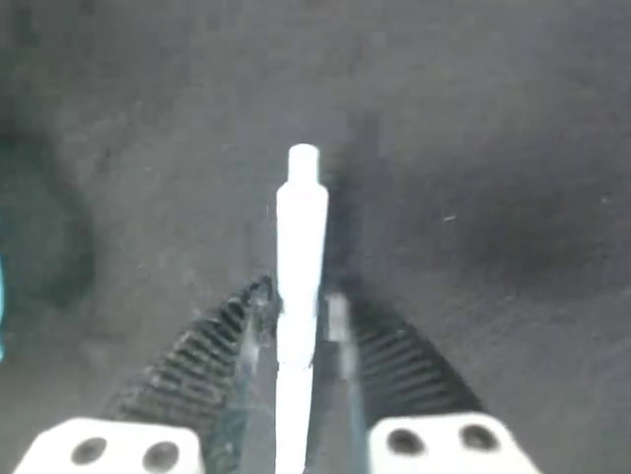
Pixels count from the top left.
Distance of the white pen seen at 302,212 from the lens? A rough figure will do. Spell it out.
one hundred three millimetres
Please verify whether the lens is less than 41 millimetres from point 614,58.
no
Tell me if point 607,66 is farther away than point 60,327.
no
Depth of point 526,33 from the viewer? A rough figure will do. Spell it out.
ninety-nine millimetres
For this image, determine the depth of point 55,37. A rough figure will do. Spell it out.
one hundred four millimetres
